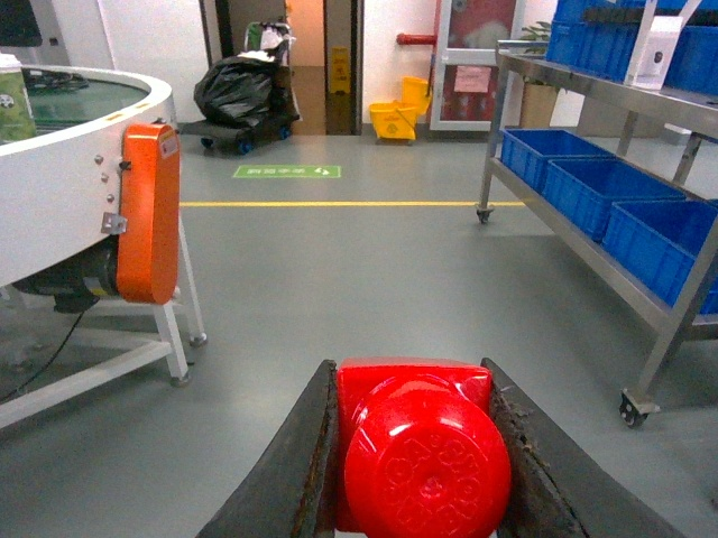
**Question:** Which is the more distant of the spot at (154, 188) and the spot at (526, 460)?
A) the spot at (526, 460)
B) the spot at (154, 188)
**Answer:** B) the spot at (154, 188)

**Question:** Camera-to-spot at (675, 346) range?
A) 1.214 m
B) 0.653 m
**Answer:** A) 1.214 m

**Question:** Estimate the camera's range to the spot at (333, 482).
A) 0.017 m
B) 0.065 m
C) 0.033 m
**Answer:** B) 0.065 m

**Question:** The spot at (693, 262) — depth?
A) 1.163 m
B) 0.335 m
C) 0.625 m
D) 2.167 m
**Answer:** A) 1.163 m

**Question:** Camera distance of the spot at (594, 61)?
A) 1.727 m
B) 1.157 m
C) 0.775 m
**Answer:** A) 1.727 m

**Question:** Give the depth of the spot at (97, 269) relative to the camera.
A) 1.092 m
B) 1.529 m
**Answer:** A) 1.092 m

